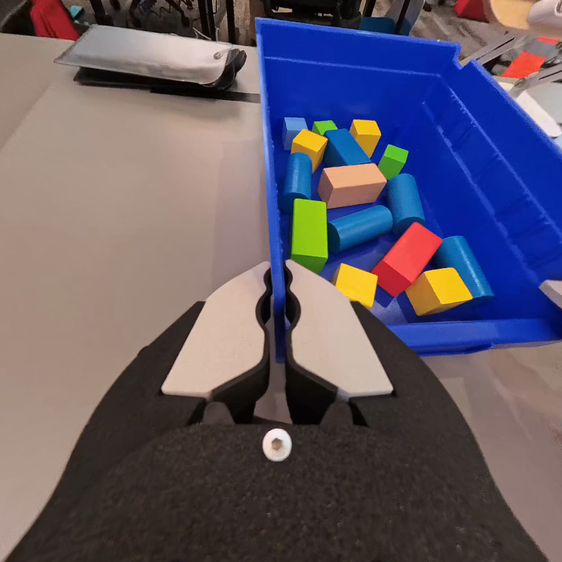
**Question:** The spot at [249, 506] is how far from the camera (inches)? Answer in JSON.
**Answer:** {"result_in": 1.6}

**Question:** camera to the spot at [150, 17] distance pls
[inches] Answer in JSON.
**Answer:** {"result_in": 75.5}

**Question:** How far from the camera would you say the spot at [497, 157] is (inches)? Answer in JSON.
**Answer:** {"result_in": 7.9}

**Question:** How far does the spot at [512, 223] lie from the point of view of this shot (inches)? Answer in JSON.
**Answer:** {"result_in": 7.5}

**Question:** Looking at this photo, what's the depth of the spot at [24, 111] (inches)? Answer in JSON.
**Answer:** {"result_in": 10.9}

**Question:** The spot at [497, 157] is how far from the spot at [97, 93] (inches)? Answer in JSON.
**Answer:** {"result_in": 18.0}

